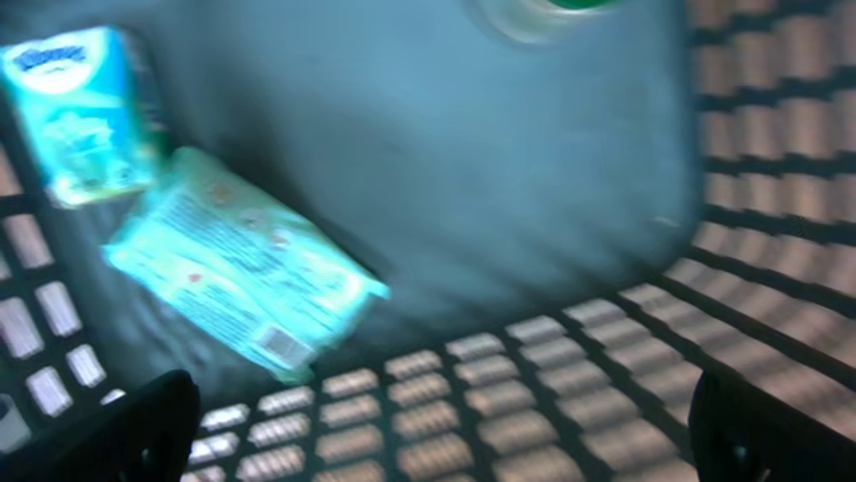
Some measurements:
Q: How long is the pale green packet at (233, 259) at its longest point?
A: It comes to about 4.9 inches.
